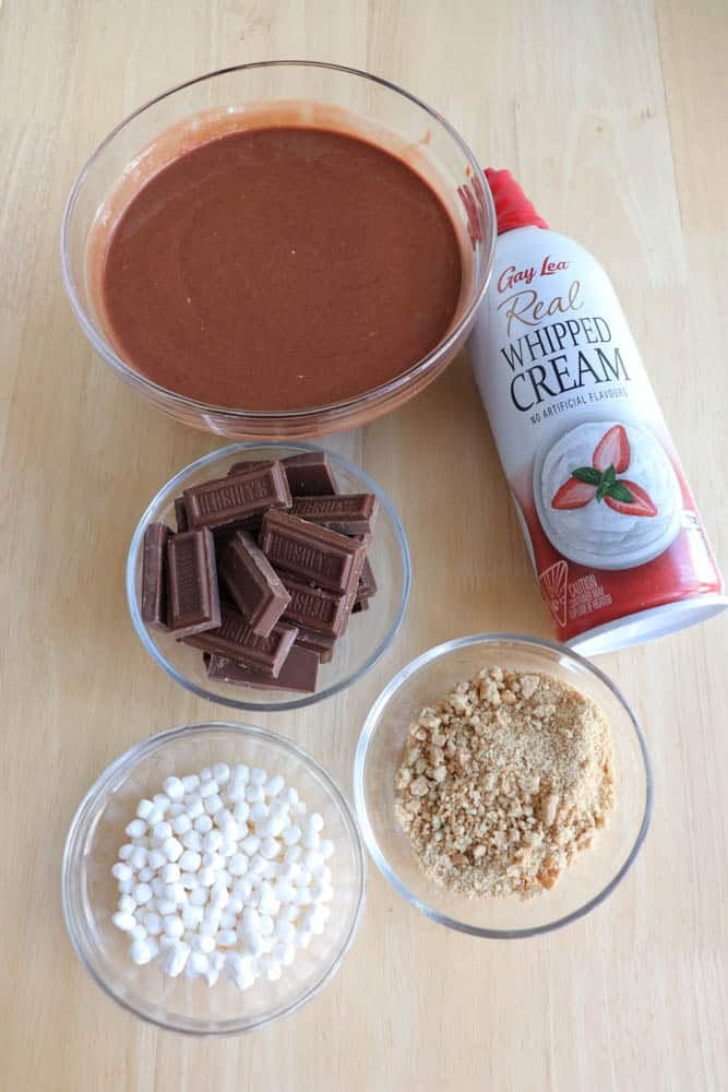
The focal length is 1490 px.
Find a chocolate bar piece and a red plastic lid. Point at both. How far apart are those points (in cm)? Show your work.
Chocolate bar piece: pixel (247, 643), depth ≈ 58.2 cm
Red plastic lid: pixel (511, 202), depth ≈ 61.2 cm
Difference in the image plane ≈ 20.8 cm
Depth difference = 61.2 − 58.2 = 3.0 cm
Total distance = √(difference in the image plane² + depth difference²) = √(20.8² + 3.0²) = 21.0 cm
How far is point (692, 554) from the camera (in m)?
0.578
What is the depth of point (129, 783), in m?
0.613
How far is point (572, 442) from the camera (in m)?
0.583
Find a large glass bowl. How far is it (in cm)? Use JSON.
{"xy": [313, 101], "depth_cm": 64.1}
